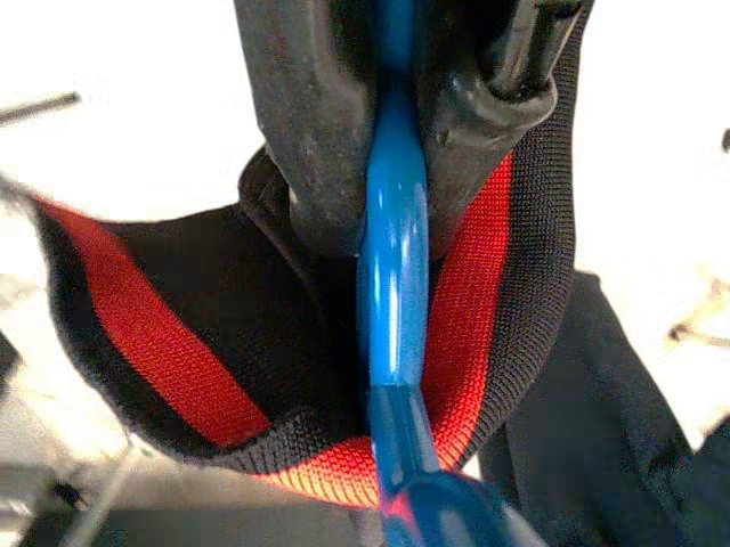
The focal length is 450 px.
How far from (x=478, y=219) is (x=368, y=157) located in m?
0.037

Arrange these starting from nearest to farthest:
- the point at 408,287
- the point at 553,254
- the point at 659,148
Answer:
the point at 408,287, the point at 553,254, the point at 659,148

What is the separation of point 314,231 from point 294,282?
0.018 metres

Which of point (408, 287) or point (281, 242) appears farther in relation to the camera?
point (281, 242)

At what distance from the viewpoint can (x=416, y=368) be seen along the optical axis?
0.077 metres

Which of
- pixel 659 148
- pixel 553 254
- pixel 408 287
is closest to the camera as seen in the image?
pixel 408 287

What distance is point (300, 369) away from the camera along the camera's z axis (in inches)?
3.40

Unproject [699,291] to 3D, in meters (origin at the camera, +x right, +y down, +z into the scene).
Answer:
(0.780, 0.029, 1.036)

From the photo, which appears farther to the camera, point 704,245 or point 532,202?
point 704,245

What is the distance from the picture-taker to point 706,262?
994mm

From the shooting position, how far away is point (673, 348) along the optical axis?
113.6 cm

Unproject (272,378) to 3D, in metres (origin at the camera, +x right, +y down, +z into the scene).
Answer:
(-0.016, 0.018, 0.083)

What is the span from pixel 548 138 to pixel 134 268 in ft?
0.283

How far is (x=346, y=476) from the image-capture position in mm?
74

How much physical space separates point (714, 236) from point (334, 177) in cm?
117.4

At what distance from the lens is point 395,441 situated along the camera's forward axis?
0.066 metres

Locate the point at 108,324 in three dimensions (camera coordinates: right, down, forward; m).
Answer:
(-0.044, 0.008, 0.079)

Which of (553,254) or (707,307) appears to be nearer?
(553,254)

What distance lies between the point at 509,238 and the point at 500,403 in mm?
32

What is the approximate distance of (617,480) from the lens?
47.4 cm

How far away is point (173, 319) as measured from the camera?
0.084 meters

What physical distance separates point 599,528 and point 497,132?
21.19 inches

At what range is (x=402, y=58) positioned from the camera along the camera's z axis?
0.200ft
